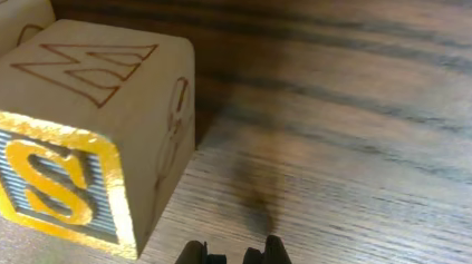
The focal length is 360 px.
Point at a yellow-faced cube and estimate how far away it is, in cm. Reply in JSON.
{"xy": [73, 114], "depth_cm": 5.1}
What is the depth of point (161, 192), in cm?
6.9
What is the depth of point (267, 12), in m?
0.06
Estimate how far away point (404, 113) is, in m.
0.07
